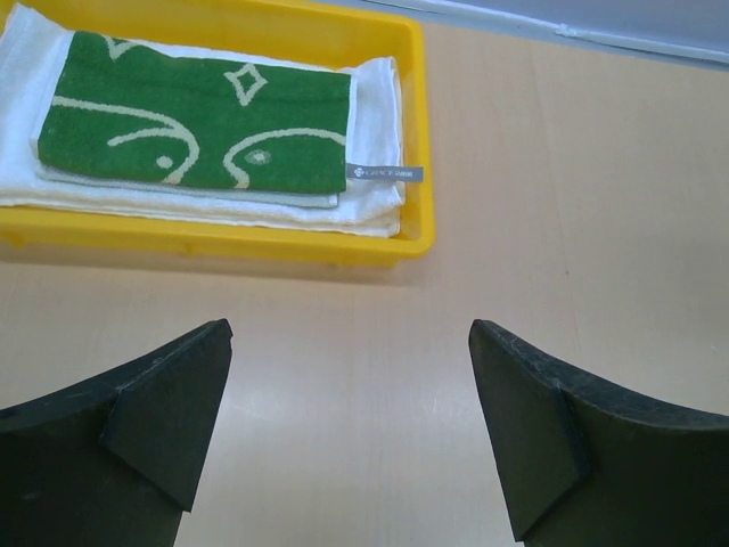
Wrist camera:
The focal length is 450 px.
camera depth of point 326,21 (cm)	41.1
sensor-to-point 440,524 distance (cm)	32.1
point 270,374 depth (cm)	34.0
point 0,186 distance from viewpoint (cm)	32.3
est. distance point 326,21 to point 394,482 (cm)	40.3
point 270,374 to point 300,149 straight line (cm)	18.5
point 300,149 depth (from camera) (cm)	37.3
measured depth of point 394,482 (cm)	32.6
